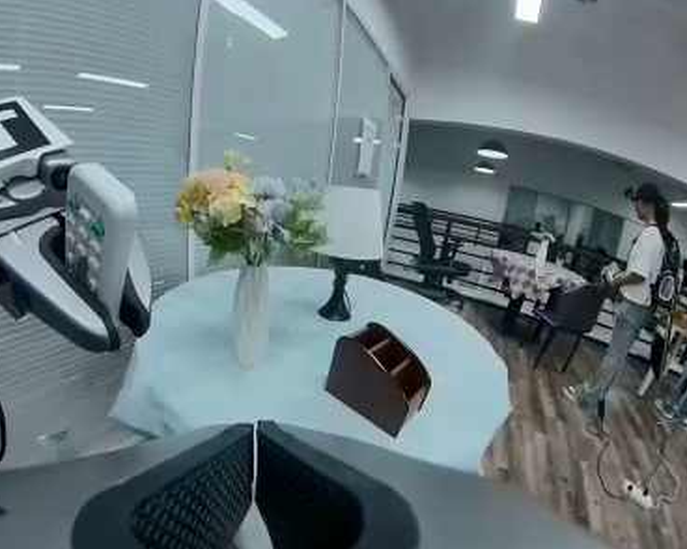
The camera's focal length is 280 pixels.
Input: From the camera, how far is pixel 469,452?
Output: 44 cm
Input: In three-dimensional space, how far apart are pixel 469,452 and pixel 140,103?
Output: 114 cm
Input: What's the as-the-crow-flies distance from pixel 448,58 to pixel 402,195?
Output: 206 cm
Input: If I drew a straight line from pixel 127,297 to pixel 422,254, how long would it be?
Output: 353 cm
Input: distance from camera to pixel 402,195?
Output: 460 cm
